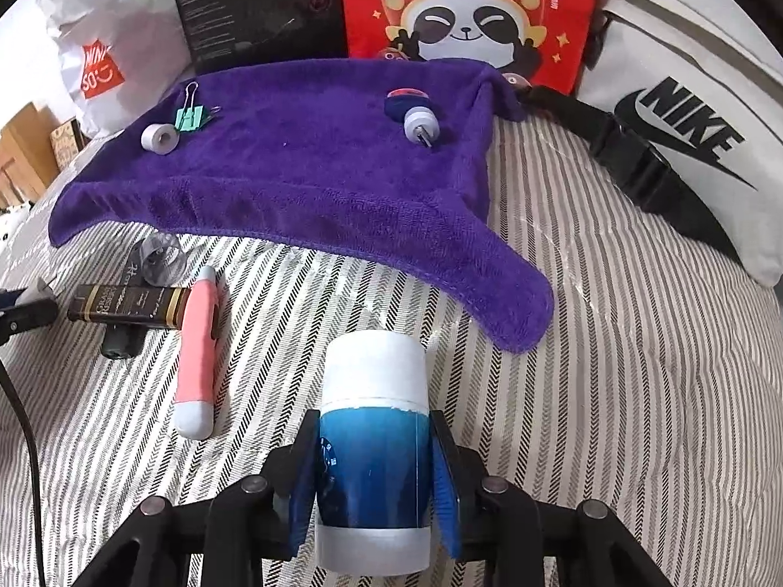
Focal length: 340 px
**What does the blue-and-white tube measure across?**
About 1.3 inches.

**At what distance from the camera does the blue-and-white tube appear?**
Around 3.5 inches.

